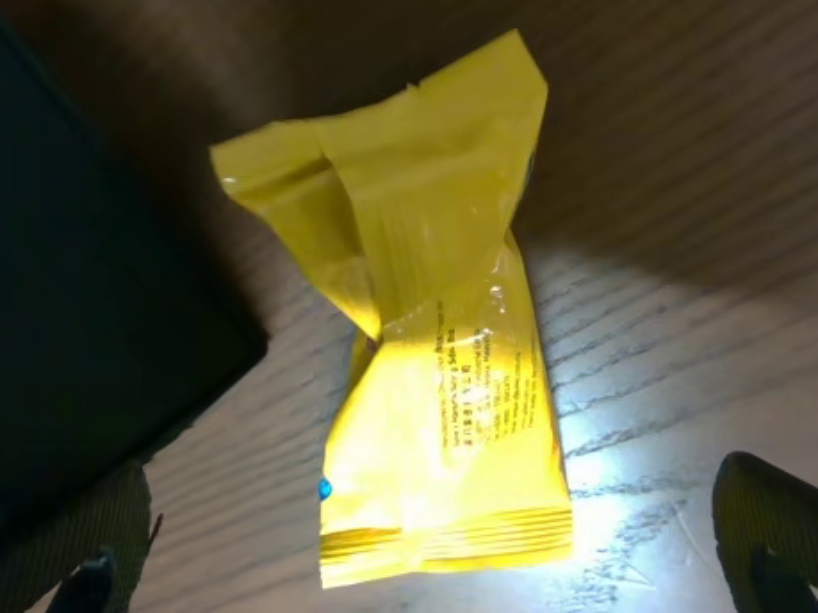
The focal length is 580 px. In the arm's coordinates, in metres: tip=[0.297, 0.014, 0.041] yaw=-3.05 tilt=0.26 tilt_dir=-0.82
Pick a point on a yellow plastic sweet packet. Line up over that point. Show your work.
Yellow plastic sweet packet: at (382, 186)
Spot straight below the gripper: (443, 426)
Gap right in the picture ≈ -0.010 m
Gap up in the picture ≈ 0.050 m
Picture right, in the arm's axes = (cos(yaw), sin(yaw)) = (cos(-3.05), sin(-3.05)) = (-0.996, -0.091)
Picture up, in the arm's axes = (-sin(yaw), cos(yaw)) = (0.091, -0.996)
Move = gap right * picture right + gap up * picture up = -0.010 * (-0.996, -0.091) + 0.050 * (0.091, -0.996) = (0.015, -0.049) m
Target = tip + move = (0.297, 0.014) + (0.015, -0.049) = (0.312, -0.035) m
Distance to move = sqrt(0.015^2 + (-0.049)^2) = 0.051 m
Lined up before moving (within 0.02 m)? 0.051 >= 0.02, so no
